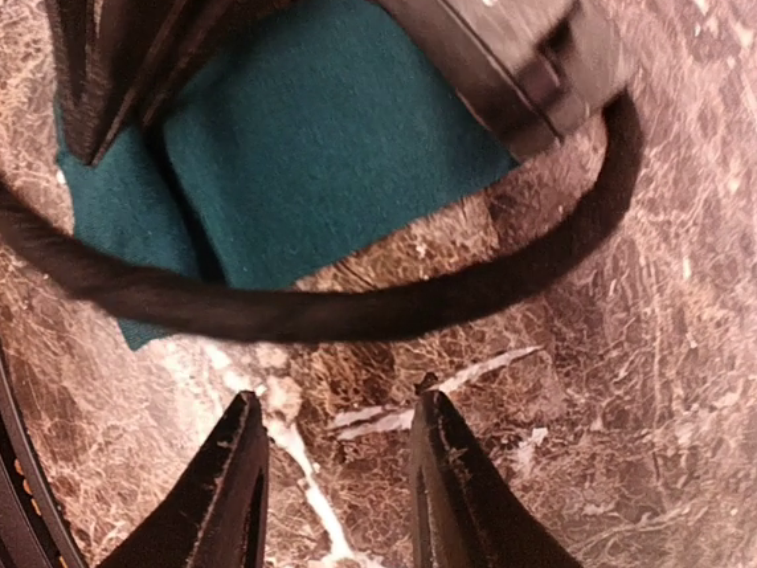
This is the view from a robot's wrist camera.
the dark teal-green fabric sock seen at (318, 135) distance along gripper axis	8.1 cm
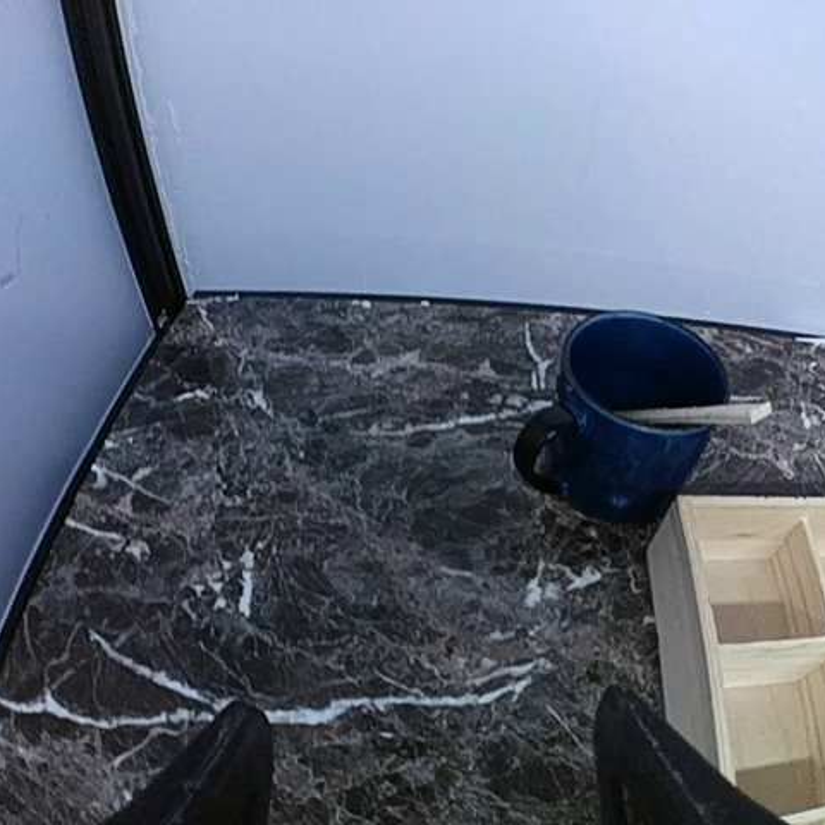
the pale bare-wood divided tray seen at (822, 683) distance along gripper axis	8.6 cm
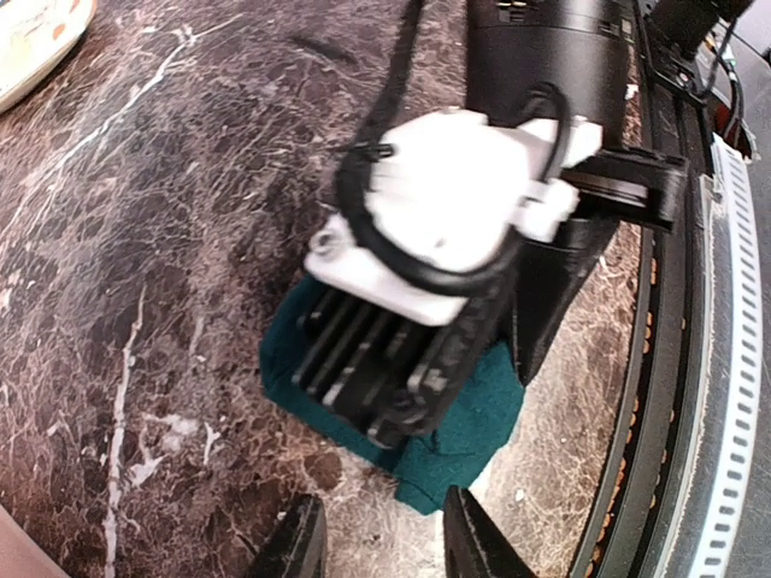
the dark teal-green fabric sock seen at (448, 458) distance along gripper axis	4.6 cm
